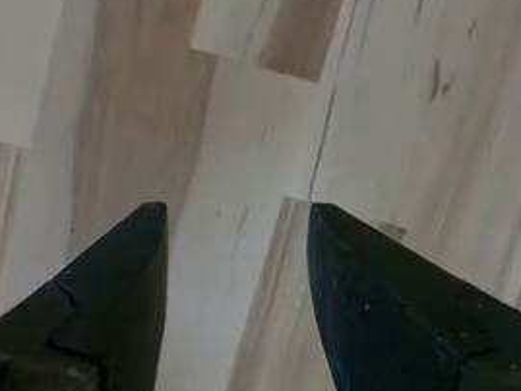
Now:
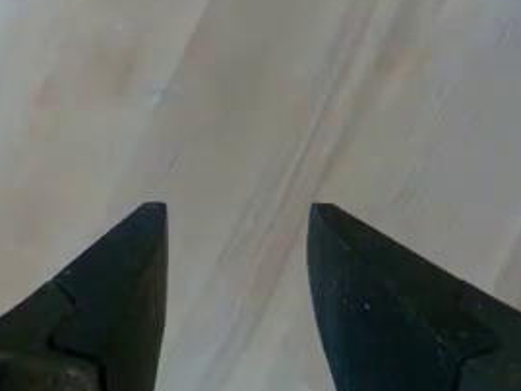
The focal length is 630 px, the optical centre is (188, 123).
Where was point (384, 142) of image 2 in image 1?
out of view
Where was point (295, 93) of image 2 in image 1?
out of view
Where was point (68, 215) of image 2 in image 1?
out of view
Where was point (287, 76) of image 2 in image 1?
out of view
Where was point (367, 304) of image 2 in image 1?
on the gripper
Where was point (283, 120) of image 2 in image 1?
out of view
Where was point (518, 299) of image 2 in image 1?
out of view
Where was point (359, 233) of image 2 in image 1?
on the gripper
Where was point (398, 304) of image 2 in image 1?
on the gripper
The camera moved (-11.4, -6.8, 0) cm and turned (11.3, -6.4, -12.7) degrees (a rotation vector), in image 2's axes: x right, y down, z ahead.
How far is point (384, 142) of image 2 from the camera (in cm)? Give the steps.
Same point in image 1: out of view, so can't triangulate
Estimated depth ≈ 22.4 cm
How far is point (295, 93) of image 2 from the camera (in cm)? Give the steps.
Same point in image 1: out of view, so can't triangulate
Estimated depth ≈ 23.0 cm
